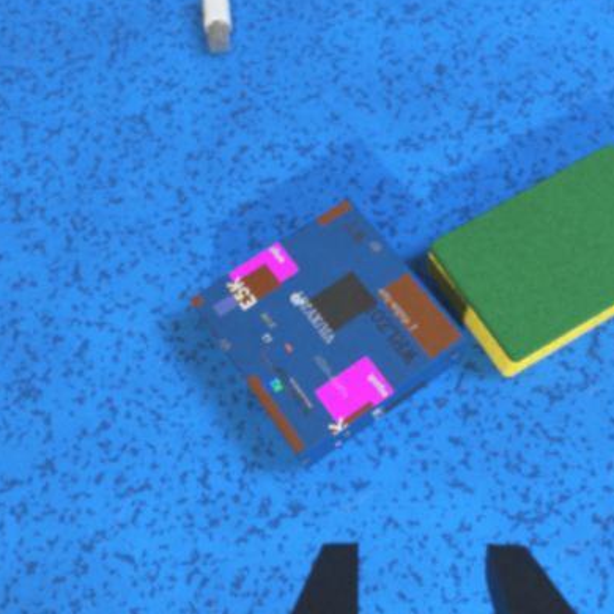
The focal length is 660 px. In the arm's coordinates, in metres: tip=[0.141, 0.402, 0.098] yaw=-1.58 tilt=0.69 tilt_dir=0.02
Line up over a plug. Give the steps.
Plug: pixel (216, 16)
Going straight down, the gripper lands at: (401, 585)
Offset right in the image ~ -0.101 m
Offset up in the image ~ 0.315 m
Image right, in the arm's axes = (cos(yaw), sin(yaw)) = (cos(-1.58), sin(-1.58)) = (-0.009, -1.000)
Image up, in the arm's axes = (-sin(yaw), cos(yaw)) = (1.000, -0.009)
Move = offset right * image right + offset up * image up = -0.101 * (-0.009, -1.000) + 0.315 * (1.000, -0.009) = (0.316, 0.098) m
Target = tip + move = (0.141, 0.402) + (0.316, 0.098) = (0.457, 0.500) m
Distance to move = sqrt(0.316**2 + 0.098**2) = 0.331 m
Lined up already (within 0.02 m)? 0.331 >= 0.02, so no
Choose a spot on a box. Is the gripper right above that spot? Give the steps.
Box: pixel (329, 331)
Going straight down, the gripper lands at: (401, 585)
Offset right in the image ~ -0.030 m
Offset up in the image ~ 0.107 m
Image right, in the arm's axes = (cos(yaw), sin(yaw)) = (cos(-1.58), sin(-1.58)) = (-0.009, -1.000)
Image up, in the arm's axes = (-sin(yaw), cos(yaw)) = (1.000, -0.009)
Move = offset right * image right + offset up * image up = -0.030 * (-0.009, -1.000) + 0.107 * (1.000, -0.009) = (0.107, 0.029) m
Target = tip + move = (0.141, 0.402) + (0.107, 0.029) = (0.248, 0.431) m
Distance to move = sqrt(0.107**2 + 0.029**2) = 0.111 m
Lined up (within 0.02 m)? 0.111 >= 0.02, so no
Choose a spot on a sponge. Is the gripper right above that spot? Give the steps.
Sponge: pixel (561, 257)
Going straight down, the gripper lands at: (401, 585)
Offset right in the image ~ 0.077 m
Offset up in the image ~ 0.144 m
Image right, in the arm's axes = (cos(yaw), sin(yaw)) = (cos(-1.58), sin(-1.58)) = (-0.009, -1.000)
Image up, in the arm's axes = (-sin(yaw), cos(yaw)) = (1.000, -0.009)
Move = offset right * image right + offset up * image up = 0.077 * (-0.009, -1.000) + 0.144 * (1.000, -0.009) = (0.143, -0.078) m
Target = tip + move = (0.141, 0.402) + (0.143, -0.078) = (0.284, 0.324) m
Distance to move = sqrt(0.143**2 + (-0.078)**2) = 0.163 m
Lined up (within 0.02 m)? 0.163 >= 0.02, so no
